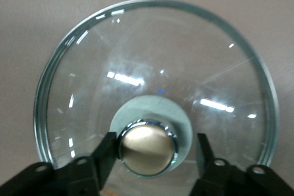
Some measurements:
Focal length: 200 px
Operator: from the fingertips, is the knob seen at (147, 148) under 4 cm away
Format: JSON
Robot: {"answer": true}
